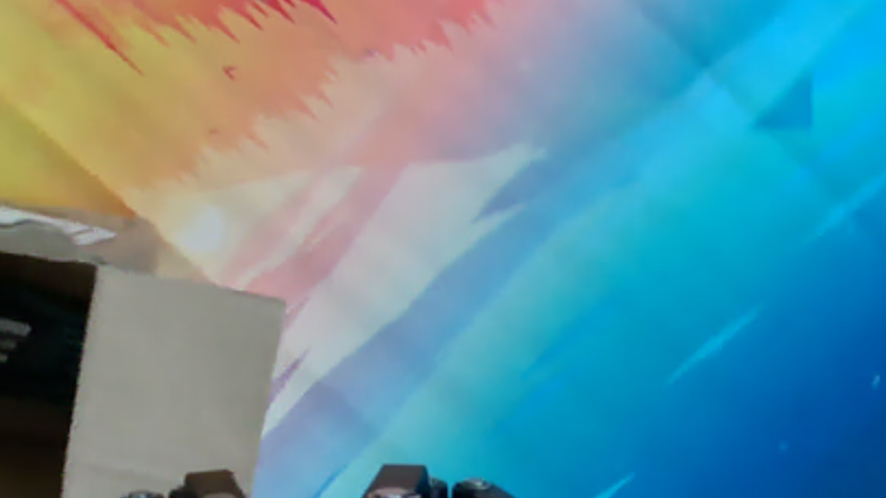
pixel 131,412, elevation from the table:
139 mm.
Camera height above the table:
434 mm.
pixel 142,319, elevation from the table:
139 mm.
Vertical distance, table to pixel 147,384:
139 mm.
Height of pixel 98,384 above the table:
139 mm.
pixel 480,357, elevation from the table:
0 mm.
